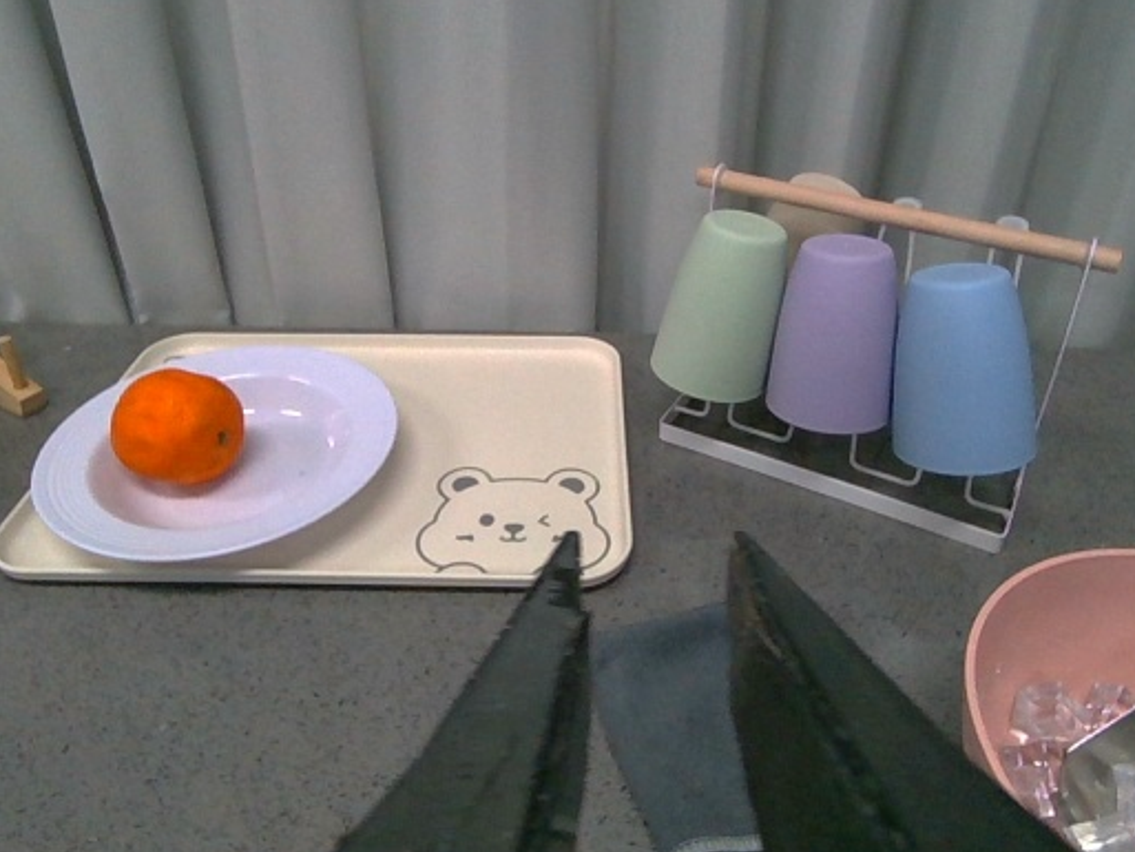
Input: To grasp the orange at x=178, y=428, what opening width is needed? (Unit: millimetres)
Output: approx. 78 millimetres
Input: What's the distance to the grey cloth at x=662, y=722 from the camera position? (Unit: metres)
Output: approx. 0.418 metres
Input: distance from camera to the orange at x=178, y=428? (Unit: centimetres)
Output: approx. 54.1 centimetres
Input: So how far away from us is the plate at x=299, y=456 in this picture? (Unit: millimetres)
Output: approx. 607 millimetres
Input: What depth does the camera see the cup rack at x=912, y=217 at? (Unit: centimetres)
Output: approx. 53.8 centimetres
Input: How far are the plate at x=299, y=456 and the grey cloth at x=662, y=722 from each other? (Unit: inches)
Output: approx. 12.4 inches
